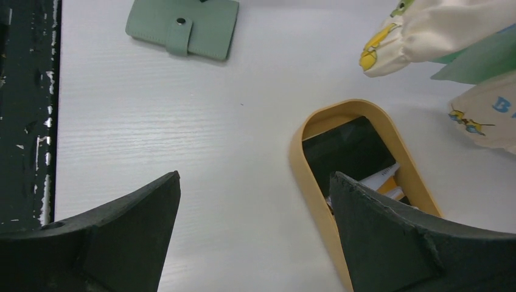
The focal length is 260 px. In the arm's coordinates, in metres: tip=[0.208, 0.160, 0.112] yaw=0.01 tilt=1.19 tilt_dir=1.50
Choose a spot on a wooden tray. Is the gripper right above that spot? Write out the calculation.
Wooden tray: pixel (336, 115)
Spot straight below the gripper: (232, 196)
Error right in the picture ≈ 0.098 m
Error up in the picture ≈ 0.079 m
Picture right, in the arm's axes = (cos(yaw), sin(yaw)) = (cos(0.01), sin(0.01)) = (1.000, 0.010)
Picture up, in the arm's axes = (-sin(yaw), cos(yaw)) = (-0.010, 1.000)
Move = error right × picture right + error up × picture up = 0.098 × (1.000, 0.010) + 0.079 × (-0.010, 1.000) = (0.097, 0.080) m
Goal = tip + move = (0.208, 0.160) + (0.097, 0.080) = (0.305, 0.240) m
Distance to move = √(0.097² + 0.080²) = 0.126 m
Lined up (within 0.02 m)? 0.126 ≥ 0.02, so no
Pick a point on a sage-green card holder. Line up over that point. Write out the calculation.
Sage-green card holder: pixel (188, 25)
Spot straight below the gripper: (232, 196)
Error right in the picture ≈ -0.053 m
Error up in the picture ≈ 0.180 m
Picture right, in the arm's axes = (cos(yaw), sin(yaw)) = (cos(0.01), sin(0.01)) = (1.000, 0.010)
Picture up, in the arm's axes = (-sin(yaw), cos(yaw)) = (-0.010, 1.000)
Move = error right × picture right + error up × picture up = -0.053 × (1.000, 0.010) + 0.180 × (-0.010, 1.000) = (-0.055, 0.179) m
Goal = tip + move = (0.208, 0.160) + (-0.055, 0.179) = (0.153, 0.339) m
Distance to move = √((-0.055)² + 0.179²) = 0.187 m
Lined up to begin with (within 0.02 m)? 0.187 ≥ 0.02, so no
